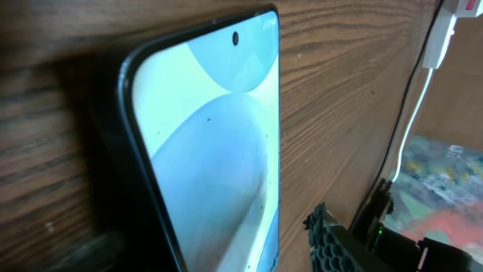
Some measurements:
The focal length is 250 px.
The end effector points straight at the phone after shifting 1.2cm to the left and 4.3cm up.
